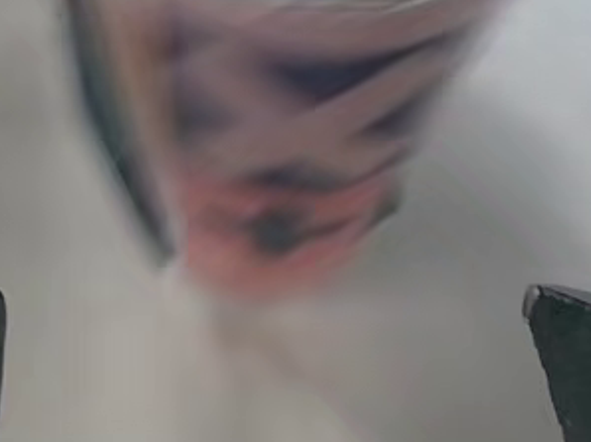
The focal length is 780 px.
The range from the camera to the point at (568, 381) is 9.8cm.
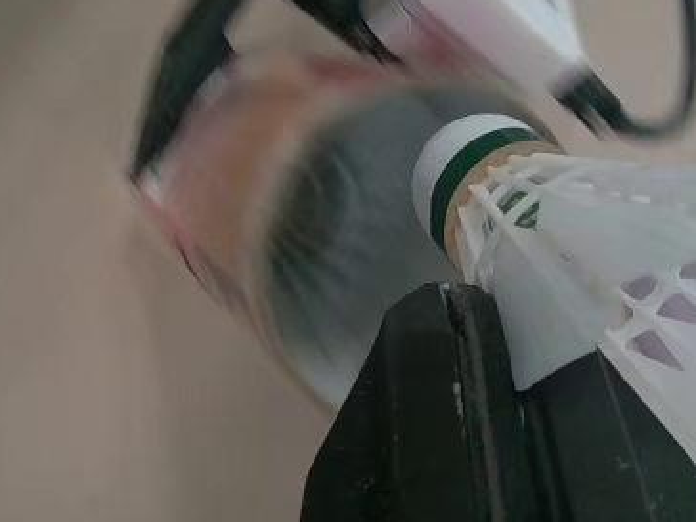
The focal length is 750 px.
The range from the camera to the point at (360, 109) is 12.6cm.
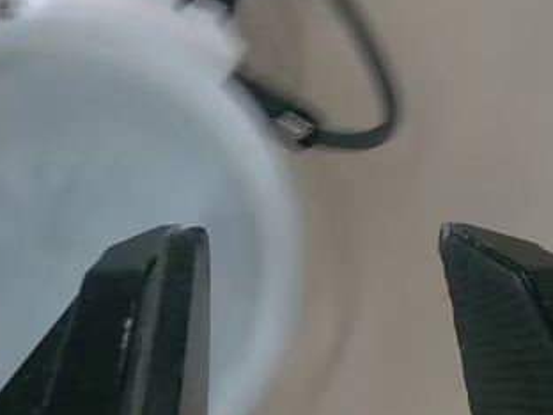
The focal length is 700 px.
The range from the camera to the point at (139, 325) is 6.8cm.
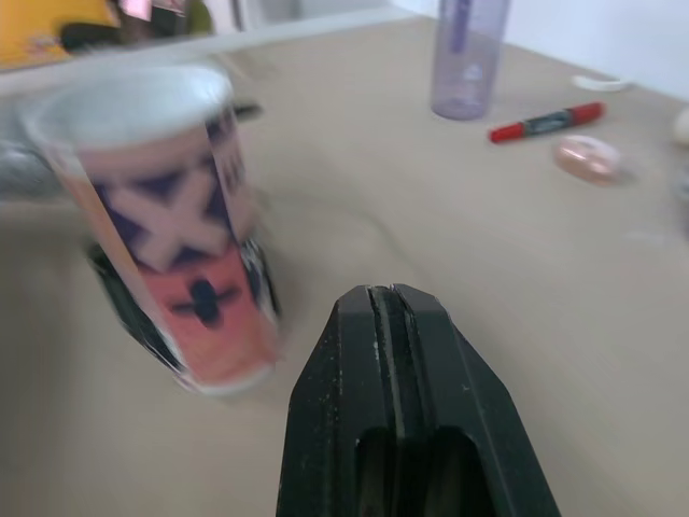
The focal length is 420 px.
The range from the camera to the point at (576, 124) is 45.0cm.
